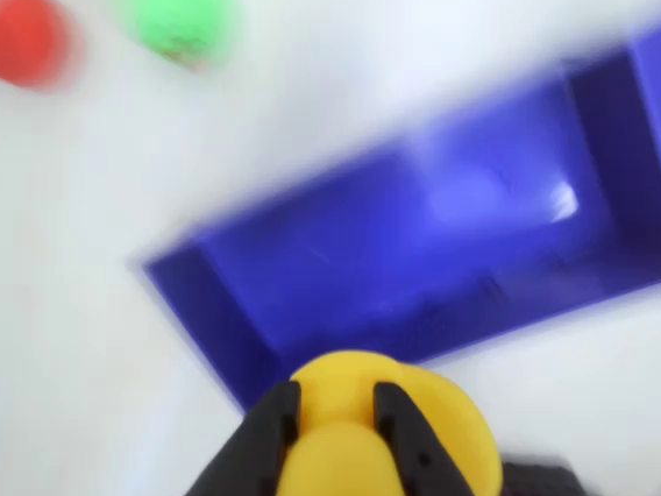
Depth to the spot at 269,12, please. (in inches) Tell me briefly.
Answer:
The z-distance from the camera to the spot at 269,12 is 8.8 in.
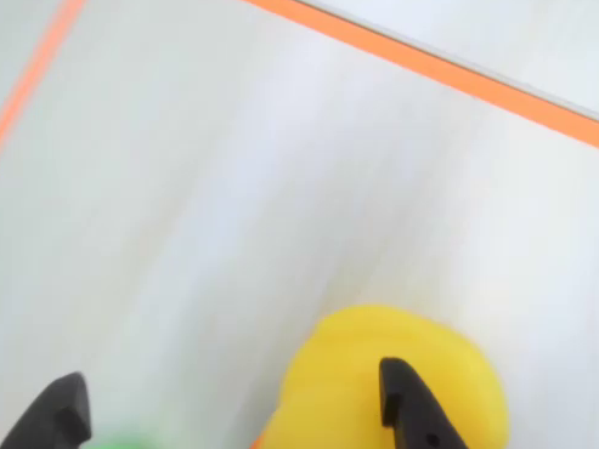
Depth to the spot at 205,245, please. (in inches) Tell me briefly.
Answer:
The z-distance from the camera to the spot at 205,245 is 8.0 in.
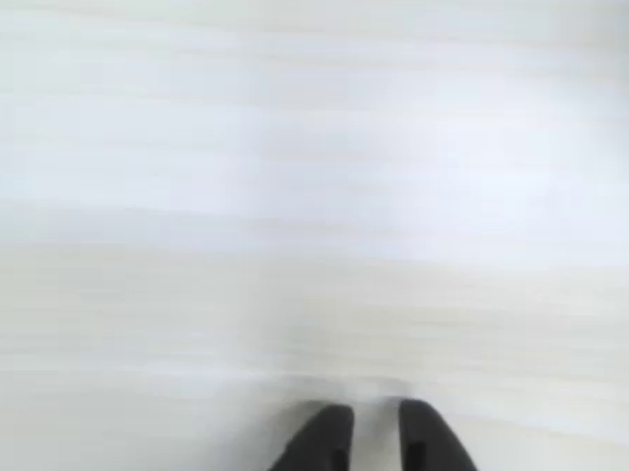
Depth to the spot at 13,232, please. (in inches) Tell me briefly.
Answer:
The z-distance from the camera to the spot at 13,232 is 4.6 in.
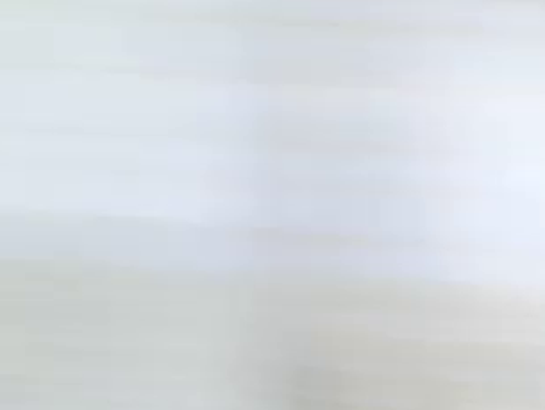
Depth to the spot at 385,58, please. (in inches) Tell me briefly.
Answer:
The z-distance from the camera to the spot at 385,58 is 4.7 in.
